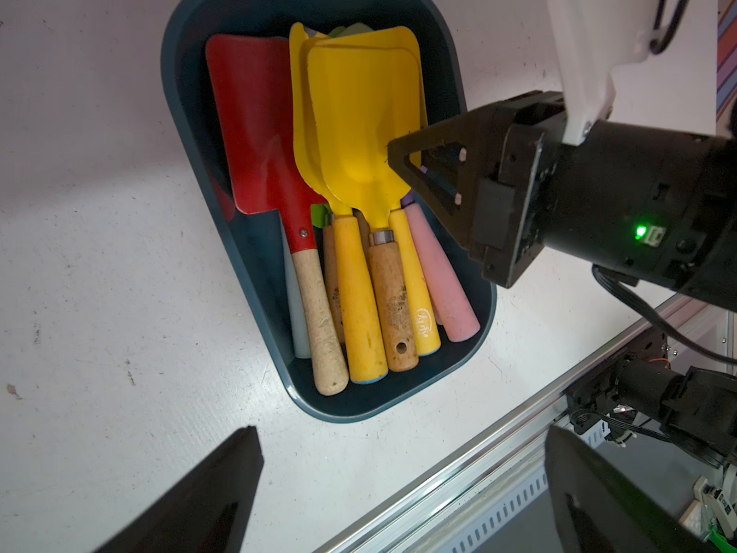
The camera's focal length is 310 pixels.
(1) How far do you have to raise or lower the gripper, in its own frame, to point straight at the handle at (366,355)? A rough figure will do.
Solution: 5 centimetres down
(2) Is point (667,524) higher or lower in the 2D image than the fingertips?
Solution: Lower
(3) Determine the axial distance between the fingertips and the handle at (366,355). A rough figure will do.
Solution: 9 centimetres
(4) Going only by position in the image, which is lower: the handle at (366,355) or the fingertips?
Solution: The fingertips
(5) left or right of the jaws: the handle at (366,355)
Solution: Left
